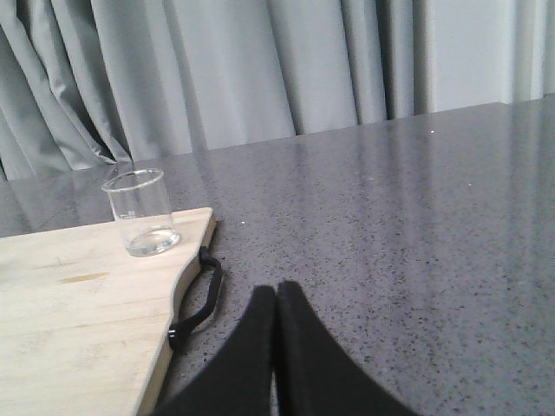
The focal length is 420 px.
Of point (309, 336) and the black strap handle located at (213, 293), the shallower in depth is point (309, 336).
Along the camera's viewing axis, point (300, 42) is 0.703 m out.
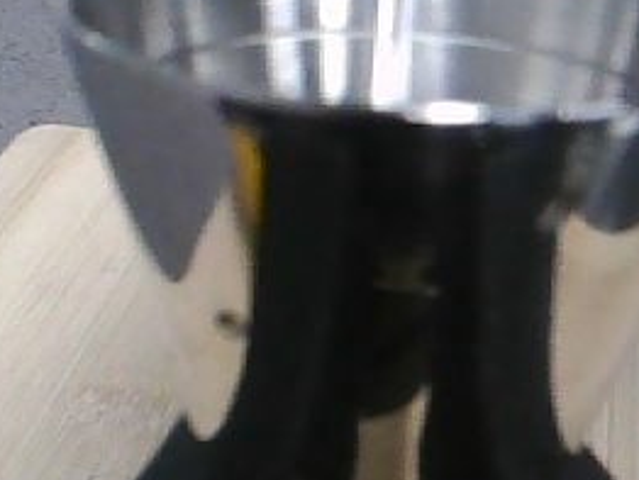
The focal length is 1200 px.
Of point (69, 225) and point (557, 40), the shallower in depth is point (557, 40).
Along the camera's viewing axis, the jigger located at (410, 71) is 0.103 m out.
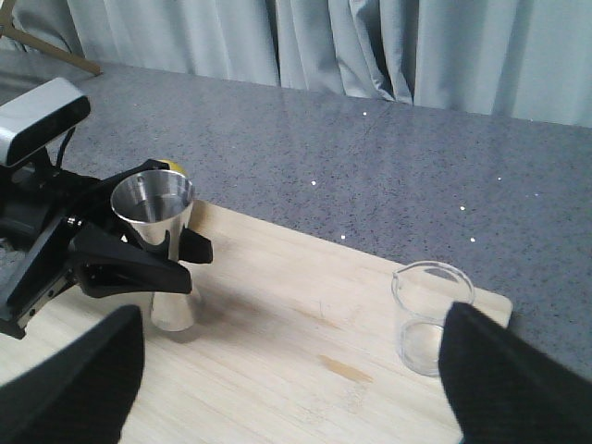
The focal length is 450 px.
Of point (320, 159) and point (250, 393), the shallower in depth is point (250, 393).
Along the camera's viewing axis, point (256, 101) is 0.726 m out.
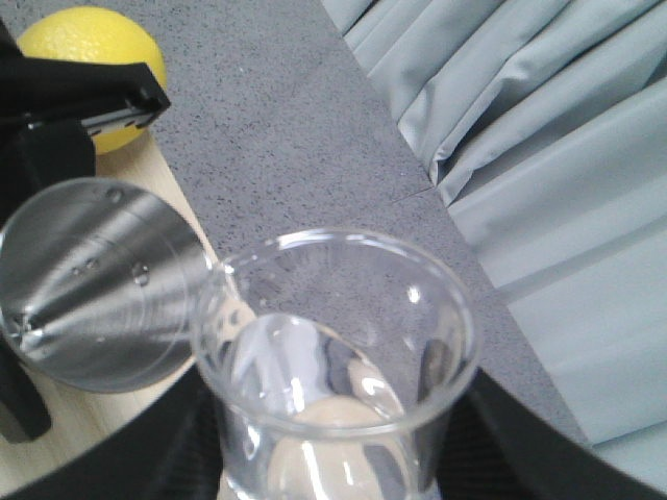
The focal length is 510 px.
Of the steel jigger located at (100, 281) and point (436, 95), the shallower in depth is the steel jigger located at (100, 281).
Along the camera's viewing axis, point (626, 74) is 0.435 m out.
